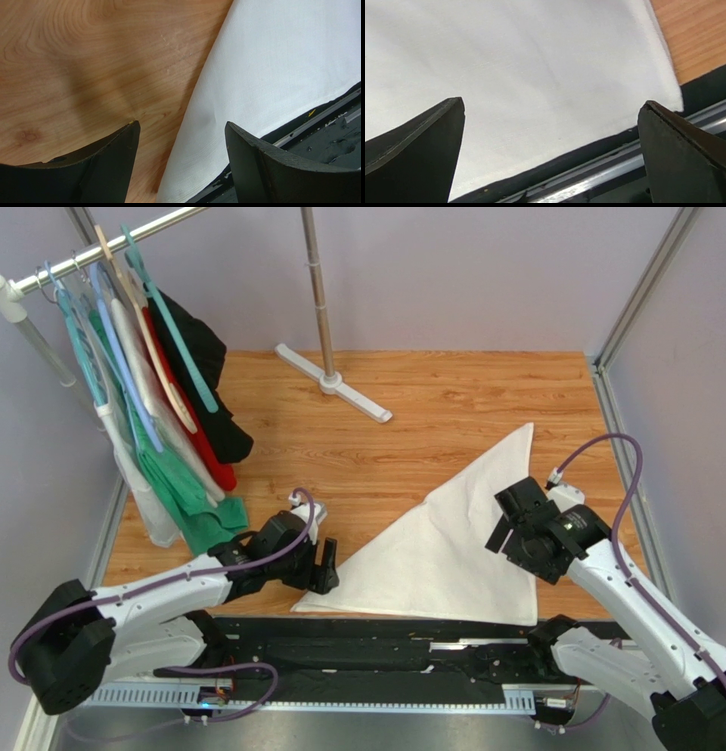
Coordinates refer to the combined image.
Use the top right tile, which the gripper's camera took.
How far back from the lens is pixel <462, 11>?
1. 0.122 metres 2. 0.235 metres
2
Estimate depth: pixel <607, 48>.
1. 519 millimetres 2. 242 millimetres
2
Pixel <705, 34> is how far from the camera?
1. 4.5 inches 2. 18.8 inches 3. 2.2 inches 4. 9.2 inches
4
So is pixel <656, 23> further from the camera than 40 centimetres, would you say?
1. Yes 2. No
2
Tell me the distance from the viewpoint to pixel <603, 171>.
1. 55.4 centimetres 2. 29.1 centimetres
2
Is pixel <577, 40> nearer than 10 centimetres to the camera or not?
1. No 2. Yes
1
